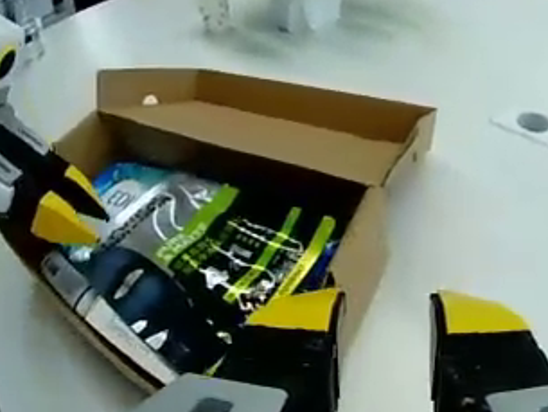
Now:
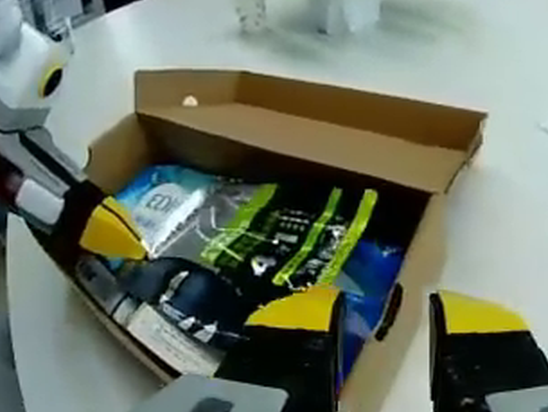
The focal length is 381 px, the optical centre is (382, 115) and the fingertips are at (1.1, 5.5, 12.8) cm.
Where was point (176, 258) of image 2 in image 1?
[132, 251]
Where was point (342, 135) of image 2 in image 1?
[294, 132]
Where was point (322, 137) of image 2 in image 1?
[274, 133]
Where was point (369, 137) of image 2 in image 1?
[320, 133]
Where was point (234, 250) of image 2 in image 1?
[189, 256]
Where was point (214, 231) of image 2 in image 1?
[173, 229]
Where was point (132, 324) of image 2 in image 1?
[91, 317]
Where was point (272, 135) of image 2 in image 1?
[226, 132]
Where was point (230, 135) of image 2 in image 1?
[186, 133]
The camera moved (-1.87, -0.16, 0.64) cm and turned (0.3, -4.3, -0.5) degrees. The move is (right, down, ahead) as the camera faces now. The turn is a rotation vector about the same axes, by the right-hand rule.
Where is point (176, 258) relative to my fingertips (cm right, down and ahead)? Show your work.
In image 1: (132, 251)
Lens distortion: too large to triangulate
Estimated depth ≈ 19.5 cm
Right of the camera ≈ -12.4 cm
Down from the camera ≈ 8.6 cm
From the fingertips = (right, down, depth) - fingertips = (-12.4, 8.6, 19.5) - (1.1, 5.5, 12.8) = (-13.5, 3.1, 6.7) cm
Between the fingers? no
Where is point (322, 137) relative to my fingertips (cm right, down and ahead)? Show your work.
In image 1: (274, 133)
Lens distortion: too large to triangulate
Estimated depth ≈ 31.8 cm
Right of the camera = (x - centre x) × depth / focal length = (322 - 382) × 31.8 / 381 = -5.0 cm
Down from the camera = (y - centre y) × depth / focal length = (137 - 115) × 31.8 / 381 = 1.8 cm
From the fingertips = (right, down, depth) - fingertips = (-5.0, 1.8, 31.8) - (1.1, 5.5, 12.8) = (-6.1, -3.7, 19.0) cm
Between the fingers? no
